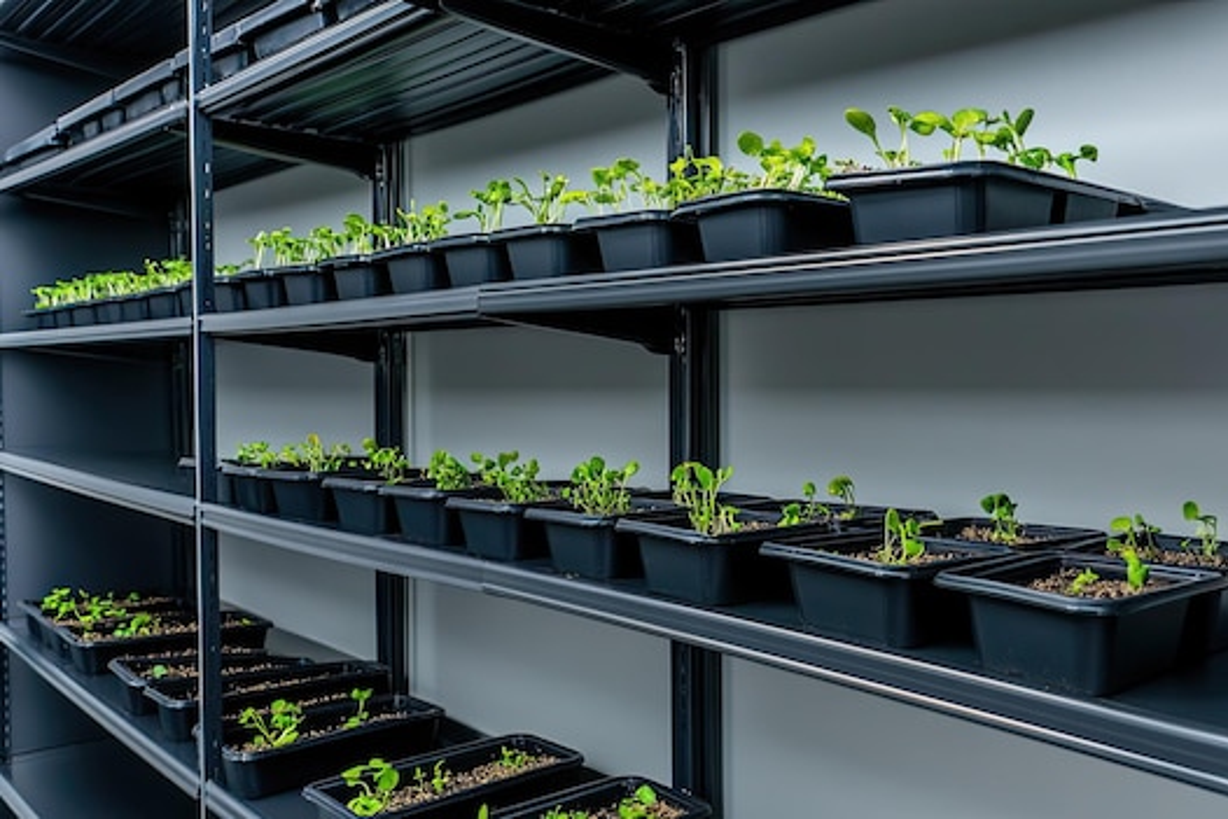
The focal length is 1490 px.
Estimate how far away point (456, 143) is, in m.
2.368
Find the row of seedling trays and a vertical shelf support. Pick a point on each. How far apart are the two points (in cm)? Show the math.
Row of seedling trays: at (834, 572), depth ≈ 130.3 cm
Vertical shelf support: at (701, 449), depth ≈ 184.8 cm
Gap in the image plane ≈ 15.8 cm
Depth gap = 184.8 - 130.3 = 54.5 cm
Total distance = √(gap in the image plane² + depth gap²) = √(15.8² + 54.5²) = 56.7 cm
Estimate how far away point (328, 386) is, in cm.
276.2
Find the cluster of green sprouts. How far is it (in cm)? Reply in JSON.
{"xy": [967, 131], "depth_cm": 132.6}
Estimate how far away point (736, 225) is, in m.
1.406
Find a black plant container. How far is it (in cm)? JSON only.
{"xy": [970, 201], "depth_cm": 123.4}
